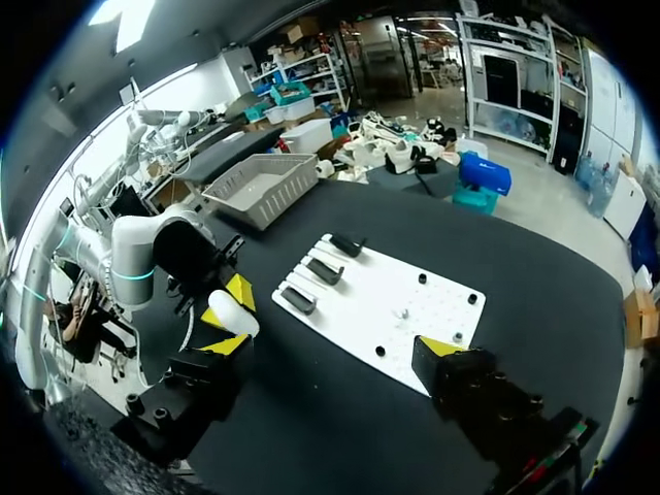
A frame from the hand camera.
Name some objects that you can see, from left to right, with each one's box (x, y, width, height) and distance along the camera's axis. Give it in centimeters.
- gray plastic basket: [202, 154, 117, 76]; 66.1 cm
- white pegboard: [272, 234, 214, 161]; 28.7 cm
- white storage box: [280, 119, 53, 35]; 157.6 cm
- white storage box: [280, 97, 36, 24]; 216.9 cm

